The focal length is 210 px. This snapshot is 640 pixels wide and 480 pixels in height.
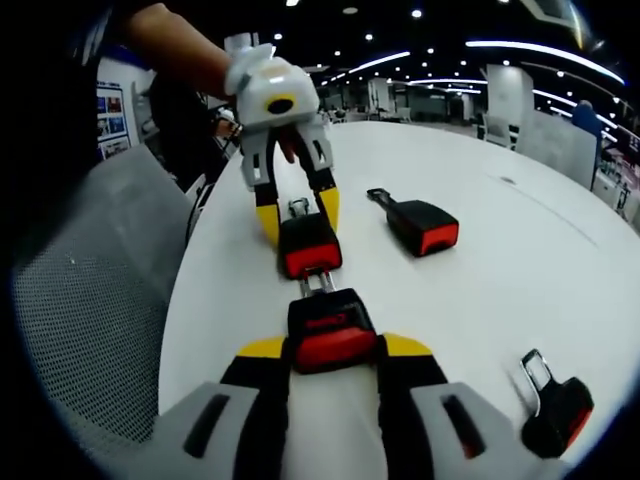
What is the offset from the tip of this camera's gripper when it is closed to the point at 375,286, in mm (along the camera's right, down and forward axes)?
(34, -30, 36)

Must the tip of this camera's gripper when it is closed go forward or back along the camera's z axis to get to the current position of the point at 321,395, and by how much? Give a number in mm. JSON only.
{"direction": "back", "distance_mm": 27}

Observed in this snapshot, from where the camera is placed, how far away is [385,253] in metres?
0.191

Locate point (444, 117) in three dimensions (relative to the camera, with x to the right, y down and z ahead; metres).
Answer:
(3.281, -3.599, 4.451)

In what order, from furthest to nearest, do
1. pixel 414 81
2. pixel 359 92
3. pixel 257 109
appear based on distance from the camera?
1. pixel 359 92
2. pixel 414 81
3. pixel 257 109

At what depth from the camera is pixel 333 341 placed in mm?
105

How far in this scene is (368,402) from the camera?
92 millimetres

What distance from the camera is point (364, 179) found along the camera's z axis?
1.162 feet

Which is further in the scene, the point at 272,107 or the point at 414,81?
the point at 414,81

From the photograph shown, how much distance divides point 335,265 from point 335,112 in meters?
6.556

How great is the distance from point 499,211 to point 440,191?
0.100 metres

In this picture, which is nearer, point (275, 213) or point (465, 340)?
point (465, 340)

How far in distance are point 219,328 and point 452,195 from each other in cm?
33.6

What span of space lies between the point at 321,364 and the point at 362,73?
710.1cm

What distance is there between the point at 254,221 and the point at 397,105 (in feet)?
21.342

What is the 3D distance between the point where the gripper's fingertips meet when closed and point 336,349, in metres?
0.022

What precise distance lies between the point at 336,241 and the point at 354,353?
0.092 m

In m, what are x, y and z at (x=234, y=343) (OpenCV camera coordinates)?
(-0.067, 0.071, 0.131)

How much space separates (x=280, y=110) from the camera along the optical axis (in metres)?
0.144

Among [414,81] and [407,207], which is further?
[414,81]

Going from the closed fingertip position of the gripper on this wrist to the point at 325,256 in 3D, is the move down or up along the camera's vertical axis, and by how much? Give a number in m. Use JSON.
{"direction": "up", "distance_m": 0.053}

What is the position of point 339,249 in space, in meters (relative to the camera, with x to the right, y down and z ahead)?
(0.010, 0.003, 0.174)

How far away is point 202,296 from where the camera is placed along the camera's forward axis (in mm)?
172

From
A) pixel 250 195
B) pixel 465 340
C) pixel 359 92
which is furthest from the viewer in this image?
pixel 359 92

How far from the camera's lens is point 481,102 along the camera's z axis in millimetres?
3431

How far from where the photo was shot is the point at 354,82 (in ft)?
16.359

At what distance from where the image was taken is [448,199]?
0.868 feet
